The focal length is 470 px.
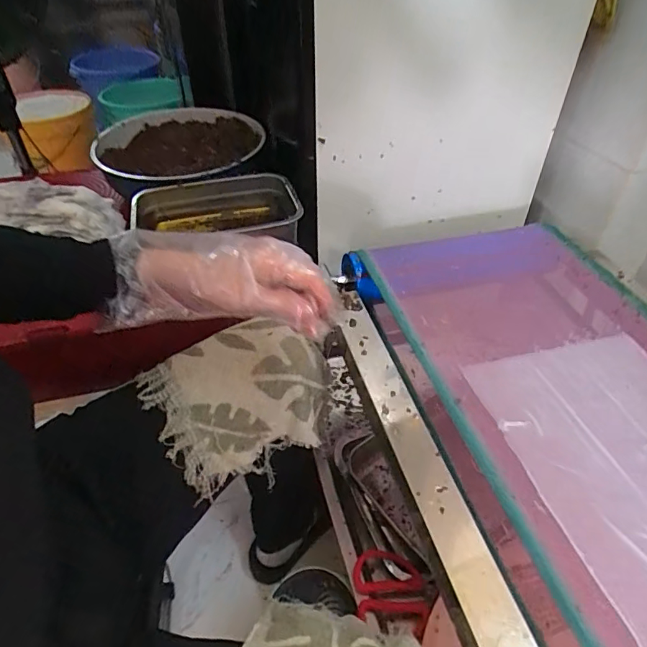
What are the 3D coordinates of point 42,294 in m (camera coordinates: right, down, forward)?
(-0.247, -0.025, 0.413)

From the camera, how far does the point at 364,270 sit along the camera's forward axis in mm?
592

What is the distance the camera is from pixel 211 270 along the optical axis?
0.37 m

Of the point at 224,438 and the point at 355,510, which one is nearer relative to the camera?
the point at 224,438

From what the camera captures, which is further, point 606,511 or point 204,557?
point 204,557

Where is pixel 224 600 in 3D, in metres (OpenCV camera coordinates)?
(-0.167, 0.468, 0.793)

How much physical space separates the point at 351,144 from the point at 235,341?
37.6cm

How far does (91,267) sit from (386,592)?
461 mm

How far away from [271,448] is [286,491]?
26.1 centimetres

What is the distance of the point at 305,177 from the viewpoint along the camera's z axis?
66.0cm

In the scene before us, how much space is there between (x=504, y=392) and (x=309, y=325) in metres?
0.20

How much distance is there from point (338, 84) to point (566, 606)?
2.009ft

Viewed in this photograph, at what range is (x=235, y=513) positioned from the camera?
2.932 ft

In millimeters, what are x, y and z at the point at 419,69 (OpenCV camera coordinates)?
(104, -275, 510)

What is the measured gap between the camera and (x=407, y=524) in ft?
1.94

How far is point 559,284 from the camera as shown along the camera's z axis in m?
0.64

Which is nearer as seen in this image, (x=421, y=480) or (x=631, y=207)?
(x=421, y=480)

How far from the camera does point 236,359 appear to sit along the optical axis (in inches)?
20.67

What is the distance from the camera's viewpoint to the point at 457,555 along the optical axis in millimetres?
361

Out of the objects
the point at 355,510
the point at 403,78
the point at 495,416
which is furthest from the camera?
the point at 355,510

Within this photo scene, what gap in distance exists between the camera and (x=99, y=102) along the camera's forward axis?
4.864 feet

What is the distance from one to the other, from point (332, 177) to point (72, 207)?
33.0 cm

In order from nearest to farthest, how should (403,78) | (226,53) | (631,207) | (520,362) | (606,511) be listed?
(606,511) → (520,362) → (403,78) → (631,207) → (226,53)
